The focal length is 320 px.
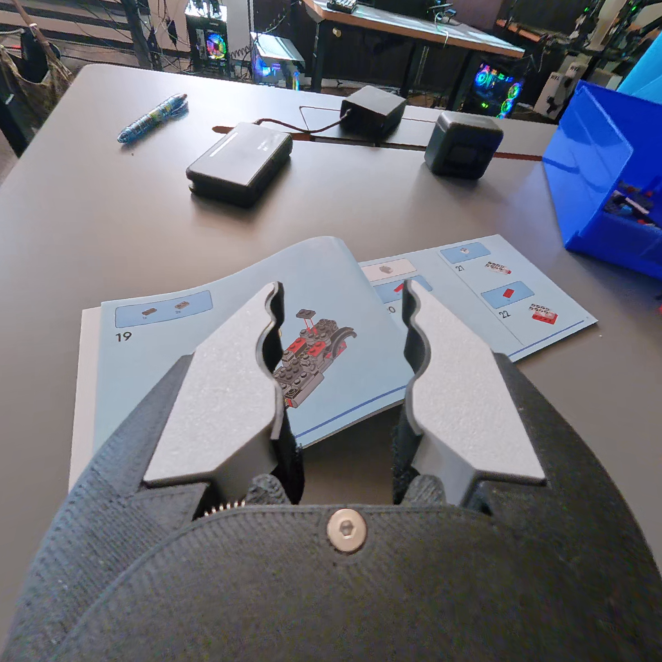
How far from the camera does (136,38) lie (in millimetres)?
2056

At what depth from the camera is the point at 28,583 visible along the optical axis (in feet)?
0.363

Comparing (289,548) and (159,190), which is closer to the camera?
(289,548)

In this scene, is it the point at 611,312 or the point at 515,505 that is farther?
the point at 611,312

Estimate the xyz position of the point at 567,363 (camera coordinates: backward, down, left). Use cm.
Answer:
(-23.3, 2.4, -18.1)

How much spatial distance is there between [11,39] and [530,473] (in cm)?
405.7

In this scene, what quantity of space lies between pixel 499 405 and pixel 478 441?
1.3 centimetres

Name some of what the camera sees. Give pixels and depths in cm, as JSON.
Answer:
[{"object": "blue bin", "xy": [592, 169], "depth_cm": 31.6}, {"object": "open instruction booklet", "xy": [222, 307], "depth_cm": 21.1}, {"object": "blue pen", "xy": [153, 118], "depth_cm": 33.9}]

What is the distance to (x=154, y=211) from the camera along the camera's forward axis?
0.263 metres

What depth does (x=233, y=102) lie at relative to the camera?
41.8 cm

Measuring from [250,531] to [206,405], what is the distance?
34mm

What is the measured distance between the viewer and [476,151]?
0.367 metres

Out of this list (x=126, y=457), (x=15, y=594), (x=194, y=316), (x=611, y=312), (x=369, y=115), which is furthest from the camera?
(x=369, y=115)

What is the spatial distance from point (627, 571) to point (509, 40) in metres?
4.257

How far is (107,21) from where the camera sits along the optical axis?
2037 millimetres

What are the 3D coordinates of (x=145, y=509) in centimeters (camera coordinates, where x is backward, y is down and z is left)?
(-6.0, 3.2, 3.3)

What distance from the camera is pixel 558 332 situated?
250 mm

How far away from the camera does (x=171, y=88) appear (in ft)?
1.355
